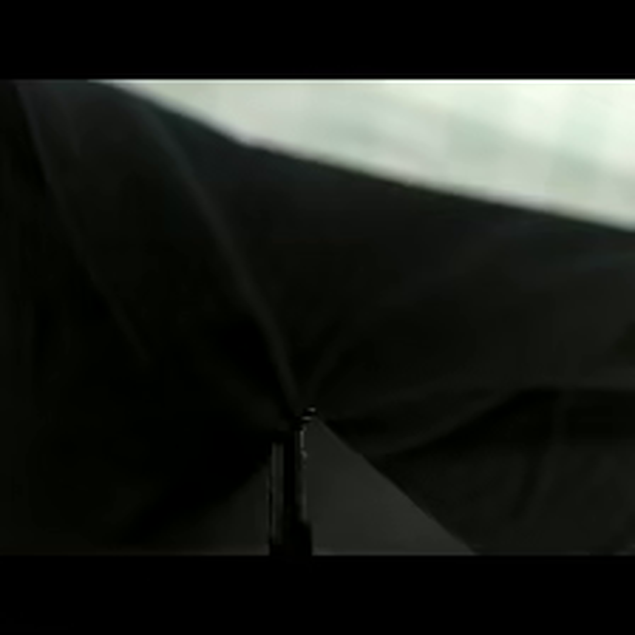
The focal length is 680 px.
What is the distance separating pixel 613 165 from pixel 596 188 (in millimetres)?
16

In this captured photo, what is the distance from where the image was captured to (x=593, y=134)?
35.1 centimetres

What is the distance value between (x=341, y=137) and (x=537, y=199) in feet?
0.406

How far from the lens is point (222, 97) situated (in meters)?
0.244

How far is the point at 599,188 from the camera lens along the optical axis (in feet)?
1.195

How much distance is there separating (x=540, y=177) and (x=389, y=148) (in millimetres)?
97

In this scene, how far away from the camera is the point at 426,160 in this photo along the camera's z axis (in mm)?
299

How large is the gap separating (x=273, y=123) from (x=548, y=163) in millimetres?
158

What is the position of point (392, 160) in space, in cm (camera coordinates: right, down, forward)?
(4.1, -7.2, 29.0)

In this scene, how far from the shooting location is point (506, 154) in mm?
323

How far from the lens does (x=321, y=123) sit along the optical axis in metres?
0.267

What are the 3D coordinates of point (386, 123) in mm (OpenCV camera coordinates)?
(38, -85, 283)

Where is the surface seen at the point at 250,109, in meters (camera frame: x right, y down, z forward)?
(-0.017, -0.081, 0.251)

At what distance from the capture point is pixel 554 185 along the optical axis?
13.62 inches

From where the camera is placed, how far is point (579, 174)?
35.4 cm

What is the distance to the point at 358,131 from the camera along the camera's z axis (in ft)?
0.909
